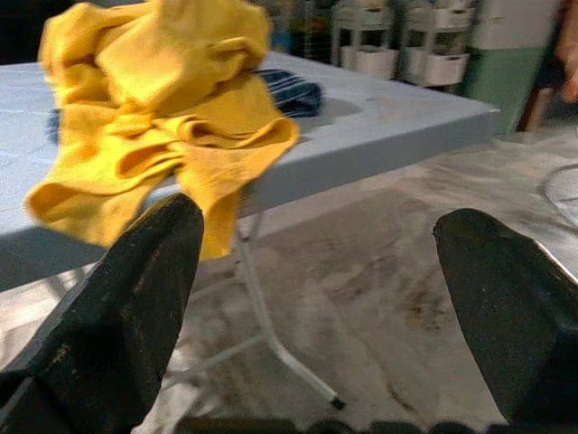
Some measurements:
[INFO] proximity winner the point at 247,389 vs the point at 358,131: The point at 358,131
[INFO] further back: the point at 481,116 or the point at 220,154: The point at 481,116
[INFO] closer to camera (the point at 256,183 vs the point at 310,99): The point at 256,183
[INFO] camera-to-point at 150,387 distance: 3in
